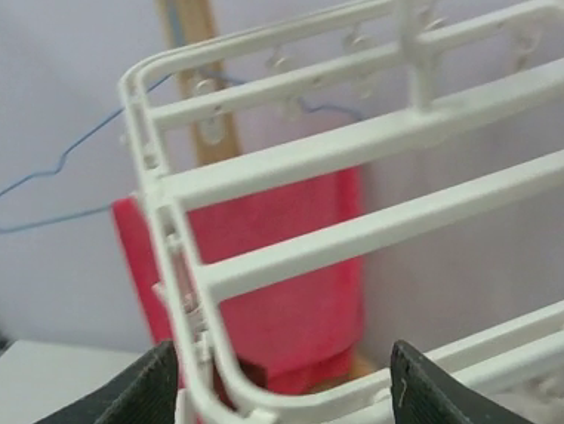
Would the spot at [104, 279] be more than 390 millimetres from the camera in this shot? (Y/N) Y
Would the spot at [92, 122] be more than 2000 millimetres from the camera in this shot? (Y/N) N
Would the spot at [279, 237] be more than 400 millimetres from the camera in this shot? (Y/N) Y
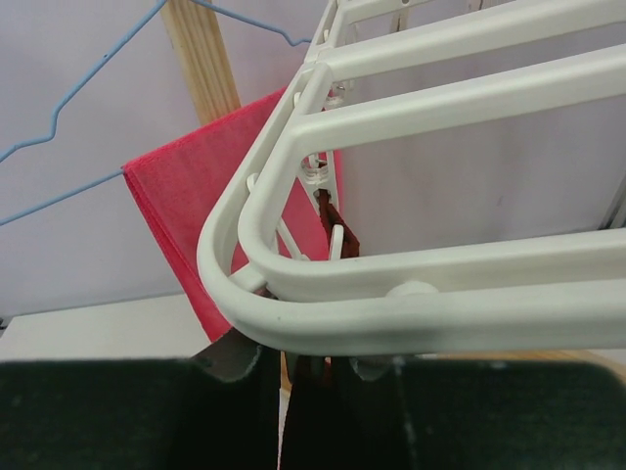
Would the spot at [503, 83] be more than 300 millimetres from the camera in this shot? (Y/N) N
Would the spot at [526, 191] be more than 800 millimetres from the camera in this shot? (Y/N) N
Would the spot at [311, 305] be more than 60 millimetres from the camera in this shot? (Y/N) Y
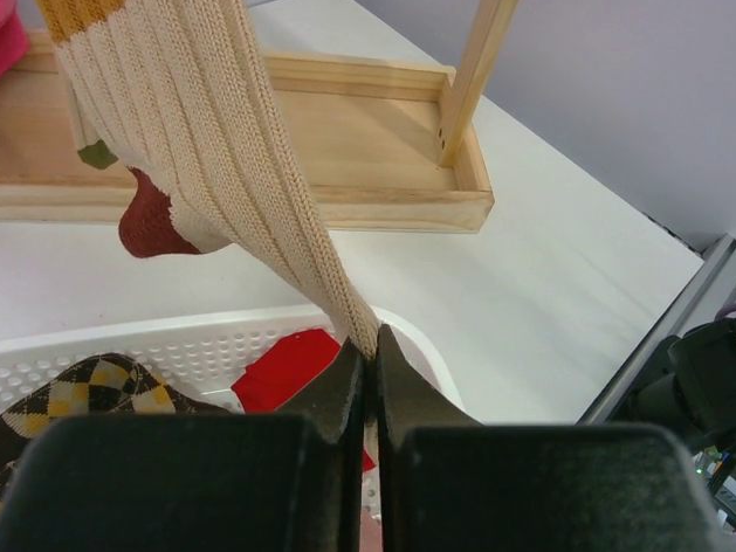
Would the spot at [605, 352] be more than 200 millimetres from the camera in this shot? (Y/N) Y
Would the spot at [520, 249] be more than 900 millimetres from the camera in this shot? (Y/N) N
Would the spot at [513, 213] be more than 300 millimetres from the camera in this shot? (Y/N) Y
